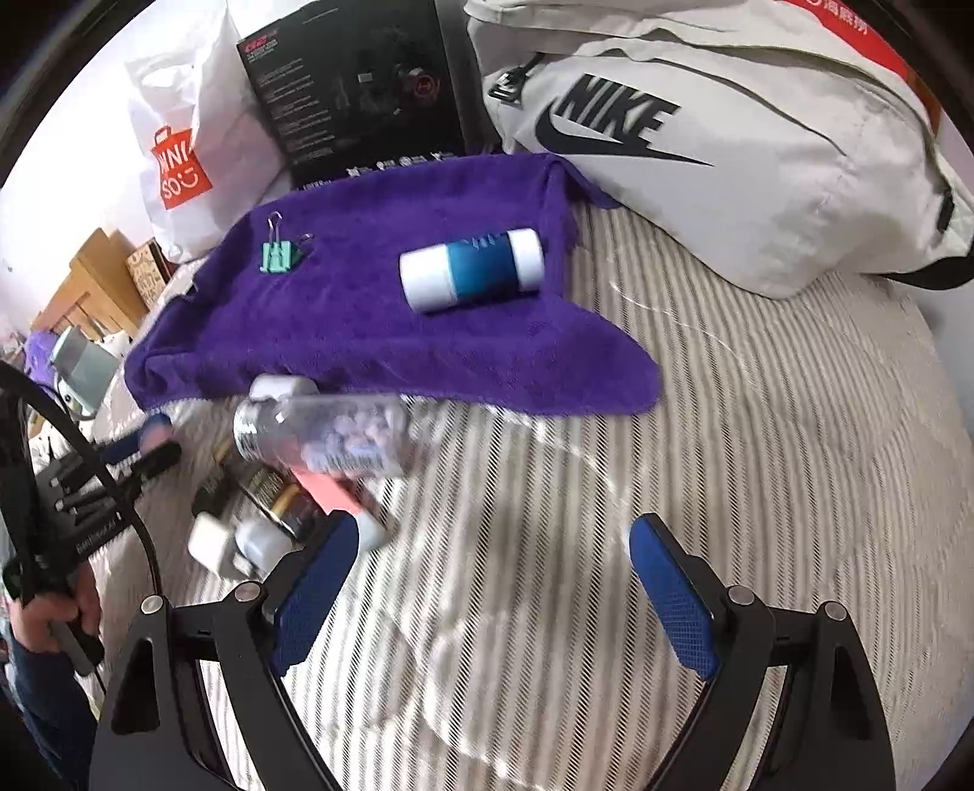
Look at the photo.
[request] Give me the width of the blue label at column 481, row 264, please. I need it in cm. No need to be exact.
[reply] 3 centimeters
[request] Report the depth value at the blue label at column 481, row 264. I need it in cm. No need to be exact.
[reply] 18 centimeters
